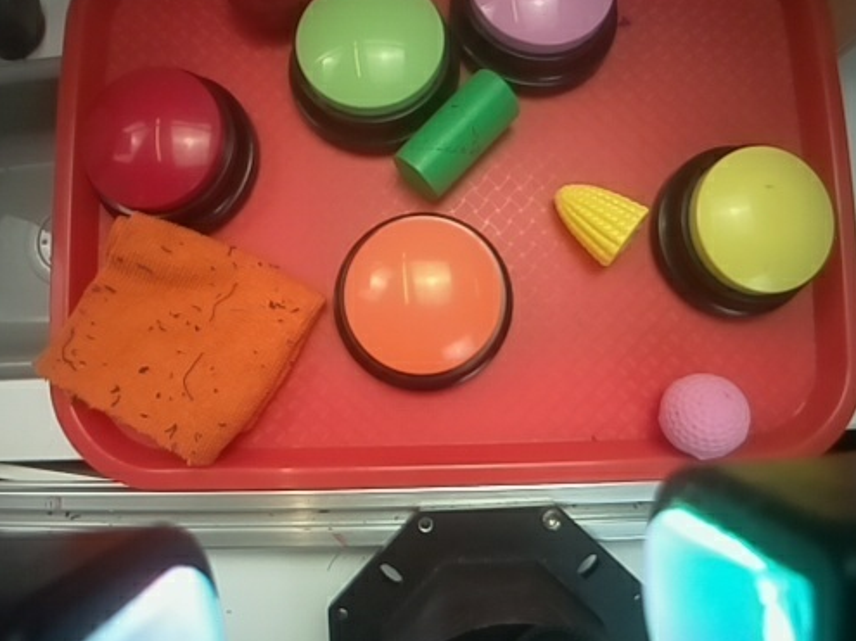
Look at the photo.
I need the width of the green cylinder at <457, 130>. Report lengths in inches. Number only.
1
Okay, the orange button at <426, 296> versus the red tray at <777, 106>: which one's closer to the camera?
orange button
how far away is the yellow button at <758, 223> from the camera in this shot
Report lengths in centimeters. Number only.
25
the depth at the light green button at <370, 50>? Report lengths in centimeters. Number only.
26
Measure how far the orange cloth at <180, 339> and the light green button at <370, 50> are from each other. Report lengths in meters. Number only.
0.16
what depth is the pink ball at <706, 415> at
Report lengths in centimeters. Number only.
26
